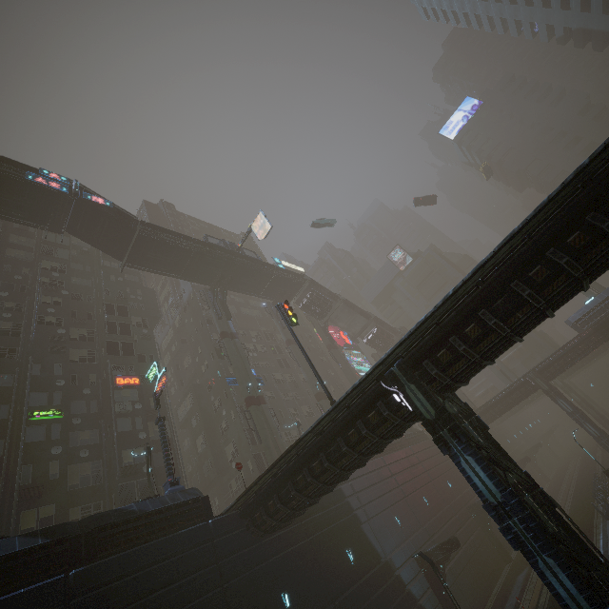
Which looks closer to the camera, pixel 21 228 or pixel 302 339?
pixel 21 228

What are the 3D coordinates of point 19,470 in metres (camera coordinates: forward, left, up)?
(20.39, 19.08, -11.12)

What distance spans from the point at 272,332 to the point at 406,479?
3306cm

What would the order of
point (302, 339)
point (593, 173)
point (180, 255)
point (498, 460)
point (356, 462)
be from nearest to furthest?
point (593, 173) → point (498, 460) → point (356, 462) → point (180, 255) → point (302, 339)

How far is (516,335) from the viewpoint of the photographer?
10789mm

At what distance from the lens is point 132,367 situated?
104 feet

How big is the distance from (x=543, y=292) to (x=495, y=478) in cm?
620

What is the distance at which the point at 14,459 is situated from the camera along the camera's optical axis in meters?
21.0

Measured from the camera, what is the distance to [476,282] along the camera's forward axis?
10977mm

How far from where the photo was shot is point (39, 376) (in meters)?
25.8

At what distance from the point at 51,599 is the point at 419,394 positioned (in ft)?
51.1

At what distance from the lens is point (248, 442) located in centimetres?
3325

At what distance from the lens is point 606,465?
3778 cm

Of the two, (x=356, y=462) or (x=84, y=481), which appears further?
(x=84, y=481)

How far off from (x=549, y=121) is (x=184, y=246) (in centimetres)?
7622

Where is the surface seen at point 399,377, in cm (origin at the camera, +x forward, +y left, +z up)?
(1266, -394, -303)

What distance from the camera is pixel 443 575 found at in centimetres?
2100

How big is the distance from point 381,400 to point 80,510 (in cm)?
2435

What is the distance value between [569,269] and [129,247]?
34.4 metres

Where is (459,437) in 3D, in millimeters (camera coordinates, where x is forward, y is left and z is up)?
(10797, -5483, -4707)

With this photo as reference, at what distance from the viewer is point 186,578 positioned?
1401cm

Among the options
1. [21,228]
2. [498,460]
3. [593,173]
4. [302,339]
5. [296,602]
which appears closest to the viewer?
[593,173]

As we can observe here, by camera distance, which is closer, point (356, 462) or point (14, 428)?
point (356, 462)
